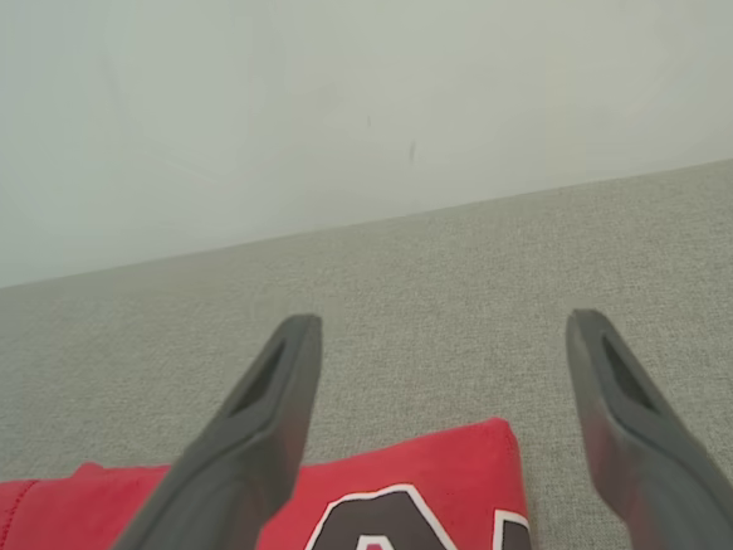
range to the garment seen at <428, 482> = 7 inches
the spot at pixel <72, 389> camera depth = 15 inches
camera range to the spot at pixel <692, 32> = 20 inches
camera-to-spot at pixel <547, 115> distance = 23 inches
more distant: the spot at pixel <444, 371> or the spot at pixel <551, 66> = the spot at pixel <551, 66>
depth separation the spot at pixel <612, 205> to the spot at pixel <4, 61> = 11 inches
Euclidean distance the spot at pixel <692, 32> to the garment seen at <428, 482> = 20 inches
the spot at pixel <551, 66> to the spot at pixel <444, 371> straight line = 15 inches
